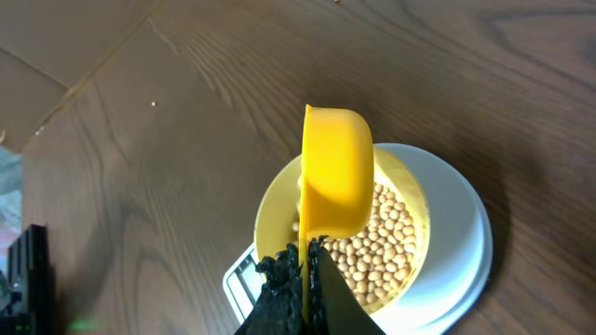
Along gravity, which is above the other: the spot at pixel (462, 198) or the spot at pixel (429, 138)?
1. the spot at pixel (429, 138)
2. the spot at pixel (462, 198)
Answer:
2
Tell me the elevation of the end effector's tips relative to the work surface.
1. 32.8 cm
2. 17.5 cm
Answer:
2
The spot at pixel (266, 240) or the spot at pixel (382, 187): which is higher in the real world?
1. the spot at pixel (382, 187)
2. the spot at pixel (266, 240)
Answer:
2
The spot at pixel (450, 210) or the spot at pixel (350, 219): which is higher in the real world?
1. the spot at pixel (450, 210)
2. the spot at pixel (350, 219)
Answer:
2
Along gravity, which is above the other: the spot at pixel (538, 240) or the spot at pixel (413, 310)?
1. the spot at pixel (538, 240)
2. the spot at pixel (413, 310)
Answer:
2
